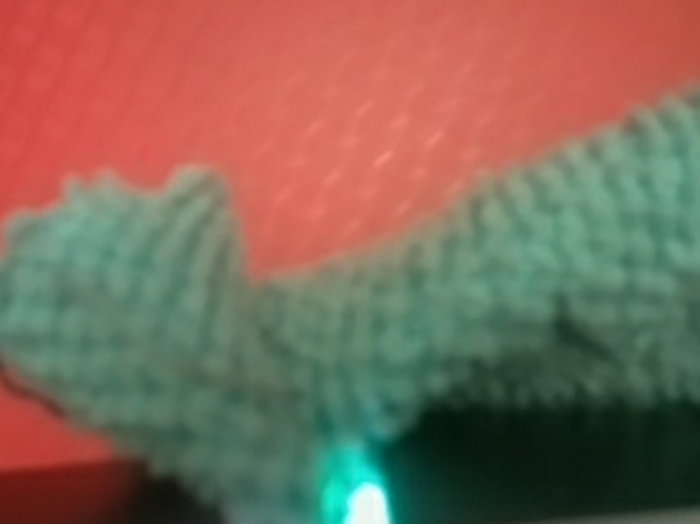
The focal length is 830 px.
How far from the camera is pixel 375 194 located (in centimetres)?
18.4

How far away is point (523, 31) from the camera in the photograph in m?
0.184

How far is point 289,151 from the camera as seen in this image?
0.604 feet

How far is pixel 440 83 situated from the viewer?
18.4 cm

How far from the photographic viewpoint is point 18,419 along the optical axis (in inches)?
7.30

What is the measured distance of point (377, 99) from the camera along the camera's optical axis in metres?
0.184

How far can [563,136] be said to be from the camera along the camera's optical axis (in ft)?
0.602

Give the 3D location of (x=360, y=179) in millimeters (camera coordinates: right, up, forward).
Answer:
(2, 18, 184)

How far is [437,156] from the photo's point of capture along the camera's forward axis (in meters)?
0.184

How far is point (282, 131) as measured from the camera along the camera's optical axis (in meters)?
0.184

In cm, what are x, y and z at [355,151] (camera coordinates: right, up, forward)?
(0.1, 2.4, 18.4)

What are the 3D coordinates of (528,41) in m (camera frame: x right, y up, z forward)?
(0.040, 0.049, 0.184)
